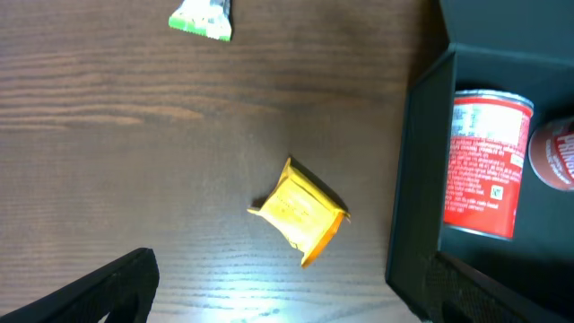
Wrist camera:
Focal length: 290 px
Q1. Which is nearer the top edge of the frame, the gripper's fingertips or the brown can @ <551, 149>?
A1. The brown can @ <551, 149>

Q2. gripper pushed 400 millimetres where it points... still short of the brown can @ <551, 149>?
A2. No

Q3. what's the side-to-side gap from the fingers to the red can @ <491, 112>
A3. 14.4 centimetres to the right

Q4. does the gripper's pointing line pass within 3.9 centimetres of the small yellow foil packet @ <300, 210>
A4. No

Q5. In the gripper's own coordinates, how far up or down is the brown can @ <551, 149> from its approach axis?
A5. 2.4 centimetres down

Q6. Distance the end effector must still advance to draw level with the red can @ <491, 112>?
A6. 12.9 centimetres

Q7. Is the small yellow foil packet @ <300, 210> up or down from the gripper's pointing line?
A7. Down

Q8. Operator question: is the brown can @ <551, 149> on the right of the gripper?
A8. Yes

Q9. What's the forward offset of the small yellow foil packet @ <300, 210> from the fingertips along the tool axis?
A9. 13.0 centimetres

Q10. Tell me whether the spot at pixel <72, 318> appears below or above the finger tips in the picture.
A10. Below

